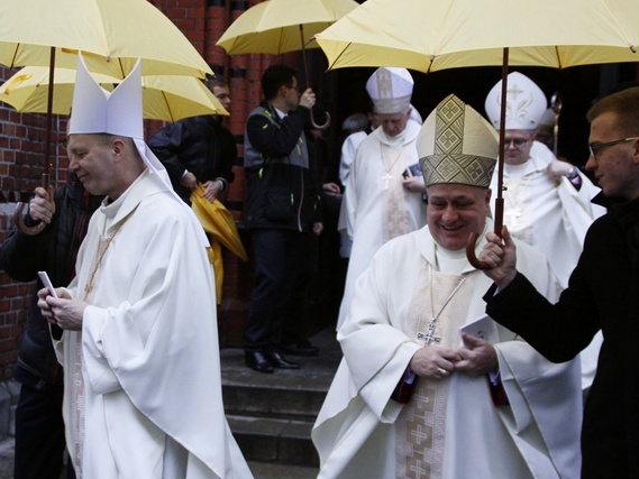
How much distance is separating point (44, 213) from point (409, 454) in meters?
1.79

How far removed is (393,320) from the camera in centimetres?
334

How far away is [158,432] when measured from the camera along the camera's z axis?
127 inches

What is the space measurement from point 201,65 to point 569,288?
1.70m

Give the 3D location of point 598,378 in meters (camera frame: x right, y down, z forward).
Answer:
(0.85, 0.43, 2.74)

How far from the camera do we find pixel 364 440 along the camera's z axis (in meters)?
3.29

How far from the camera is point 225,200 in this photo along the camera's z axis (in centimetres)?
687

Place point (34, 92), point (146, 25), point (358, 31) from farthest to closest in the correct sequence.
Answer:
1. point (34, 92)
2. point (146, 25)
3. point (358, 31)

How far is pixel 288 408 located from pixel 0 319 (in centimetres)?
190

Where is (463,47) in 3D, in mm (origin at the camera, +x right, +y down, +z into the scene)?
(428, -572, 2663)

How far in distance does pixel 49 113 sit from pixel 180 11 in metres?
3.52

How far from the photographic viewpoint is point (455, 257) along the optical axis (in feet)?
10.9

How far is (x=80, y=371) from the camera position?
11.3ft

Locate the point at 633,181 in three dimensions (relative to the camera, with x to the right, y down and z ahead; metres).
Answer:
(0.94, -0.17, 2.68)

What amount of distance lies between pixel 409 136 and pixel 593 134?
10.9ft

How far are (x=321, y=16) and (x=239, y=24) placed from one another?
0.58 meters

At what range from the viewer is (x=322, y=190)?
23.6 feet

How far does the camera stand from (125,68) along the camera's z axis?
4.21m

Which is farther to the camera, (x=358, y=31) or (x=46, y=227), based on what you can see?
(x=46, y=227)

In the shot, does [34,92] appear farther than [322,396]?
No

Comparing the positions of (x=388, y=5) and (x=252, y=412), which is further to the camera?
(x=252, y=412)

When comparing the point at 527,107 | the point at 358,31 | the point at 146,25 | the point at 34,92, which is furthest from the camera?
the point at 527,107

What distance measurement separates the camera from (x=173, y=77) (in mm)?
4567
